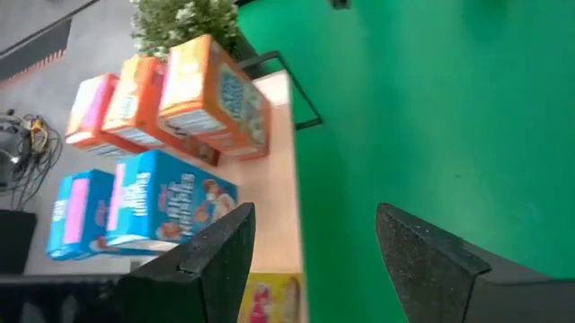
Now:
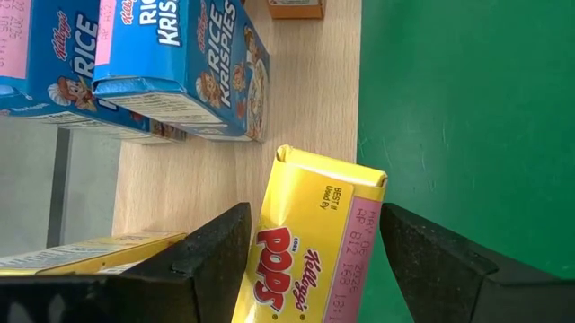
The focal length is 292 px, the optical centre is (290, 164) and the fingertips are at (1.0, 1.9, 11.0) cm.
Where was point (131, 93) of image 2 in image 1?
[124, 242]
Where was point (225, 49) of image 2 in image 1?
[186, 201]
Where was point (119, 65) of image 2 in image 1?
[117, 229]
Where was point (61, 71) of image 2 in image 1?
[98, 232]
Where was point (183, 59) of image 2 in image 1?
[147, 221]
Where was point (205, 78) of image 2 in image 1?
[165, 226]
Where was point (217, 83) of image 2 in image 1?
[177, 225]
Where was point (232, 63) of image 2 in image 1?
[194, 207]
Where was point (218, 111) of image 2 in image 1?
[178, 241]
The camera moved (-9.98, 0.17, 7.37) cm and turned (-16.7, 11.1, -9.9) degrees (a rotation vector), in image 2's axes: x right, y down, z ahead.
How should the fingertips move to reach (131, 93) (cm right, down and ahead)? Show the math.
Same point in image 1: (124, 242)
Lens distortion: small
Corrected for the turn = (124, 242) rotated by (16.7, -11.1, 9.9) degrees = (39, 122)
Disparity in x = 39 - 131 = -92 px
Pixels from centre = 39 - 290 = -251 px
Depth = (focal length * move right - pixels from centre * move ahead) / disparity = (292 * (-9.98) - (-251) * 7.37) / (-92) = (-2914.16 - (-1849.87)) / (-92) = -1064.29 / (-92) = 11.6 cm
Right of the camera = (x - centre x) * depth / focal length = (131 - 290) * 11.6 / 292 = -6.3 cm
Down from the camera = (y - centre y) * depth / focal length = (93 - 164) * 11.6 / 292 = -2.8 cm
Offset = (right, down, depth) - fingertips = (-6.3, -2.8, 11.6) - (1.0, 1.9, 11.0) = (-7.3, -4.7, 0.6) cm
Between the fingers? no
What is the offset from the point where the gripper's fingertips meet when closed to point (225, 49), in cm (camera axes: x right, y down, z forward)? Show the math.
Same point in image 1: (186, 201)
Lens distortion: small
Corrected for the turn = (186, 201) rotated by (16.7, -11.1, 9.9) degrees = (116, 89)
Disparity in x = 116 - 225 = -109 px
Pixels from centre = 116 - 290 = -174 px
Depth = (focal length * move right - pixels from centre * move ahead) / disparity = (292 * (-9.98) - (-174) * 7.37) / (-109) = (-2914.16 - (-1282.38)) / (-109) = -1631.78 / (-109) = 15.0 cm
Right of the camera = (x - centre x) * depth / focal length = (225 - 290) * 15.0 / 292 = -3.3 cm
Down from the camera = (y - centre y) * depth / focal length = (49 - 164) * 15.0 / 292 = -5.9 cm
Offset = (right, down, depth) - fingertips = (-3.3, -5.9, 15.0) - (1.0, 1.9, 11.0) = (-4.3, -7.8, 4.0) cm
Between the fingers? no
